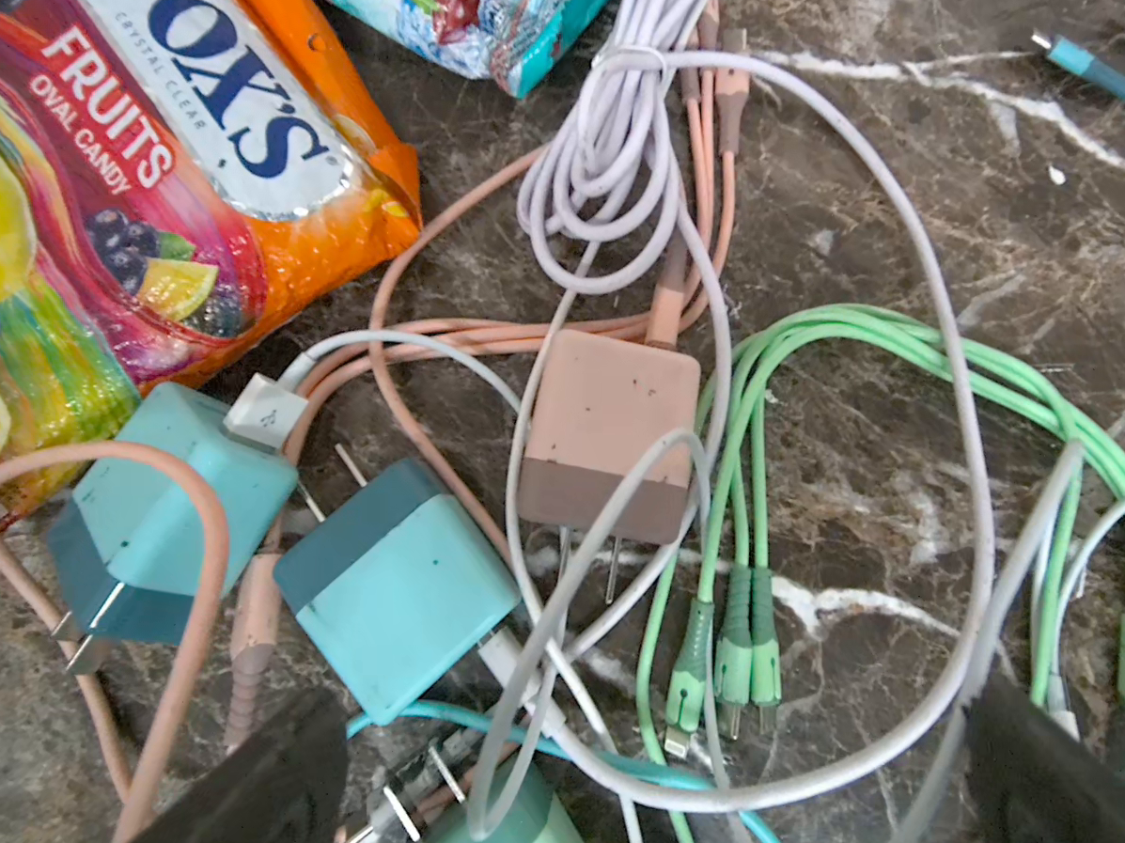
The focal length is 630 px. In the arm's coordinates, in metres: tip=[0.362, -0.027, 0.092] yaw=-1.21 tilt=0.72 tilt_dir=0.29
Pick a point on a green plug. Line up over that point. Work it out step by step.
Green plug: at (734, 632)
Where the gripper would land: (629, 644)
Offset right in the picture ~ 0.027 m
Offset up in the picture ~ 0.004 m
Picture right, in the arm's axes = (cos(yaw), sin(yaw)) = (cos(-1.21), sin(-1.21)) = (0.353, -0.936)
Picture up, in the arm's axes = (-sin(yaw), cos(yaw)) = (0.936, 0.353)
Move = offset right * picture right + offset up * picture up = 0.027 * (0.353, -0.936) + 0.004 * (0.936, 0.353) = (0.013, -0.024) m
New position = tip + move = (0.362, -0.027) + (0.013, -0.024) = (0.375, -0.051) m
Length of the move = sqrt(0.013**2 + (-0.024)**2) = 0.027 m
Lined up before the move (within 0.02 m)? 0.027 >= 0.02, so no
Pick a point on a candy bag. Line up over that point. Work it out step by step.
Candy bag: at (57, 205)
Where the gripper would land: (629, 644)
Offset right in the picture ~ -0.149 m
Offset up in the picture ~ 0.104 m
Picture right, in the arm's axes = (cos(yaw), sin(yaw)) = (cos(-1.21), sin(-1.21)) = (0.353, -0.936)
Picture up, in the arm's axes = (-sin(yaw), cos(yaw)) = (0.936, 0.353)
Move = offset right * picture right + offset up * picture up = -0.149 * (0.353, -0.936) + 0.104 * (0.936, 0.353) = (0.045, 0.176) m
New position = tip + move = (0.362, -0.027) + (0.045, 0.176) = (0.407, 0.149) m
Length of the move = sqrt(0.045**2 + 0.176**2) = 0.182 m
Lined up before the move (within 0.02 m)? 0.182 >= 0.02, so no
